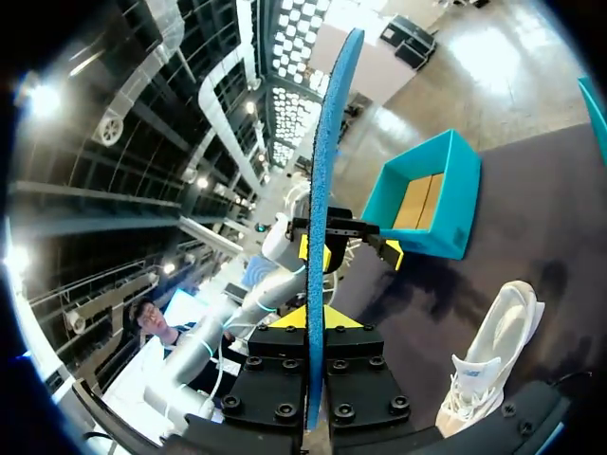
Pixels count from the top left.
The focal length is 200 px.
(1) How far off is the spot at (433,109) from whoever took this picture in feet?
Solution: 7.4 ft
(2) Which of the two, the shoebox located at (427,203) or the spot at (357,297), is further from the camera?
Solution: The spot at (357,297)
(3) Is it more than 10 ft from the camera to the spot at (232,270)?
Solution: Yep
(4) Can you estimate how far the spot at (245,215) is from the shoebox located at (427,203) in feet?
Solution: 27.4 ft
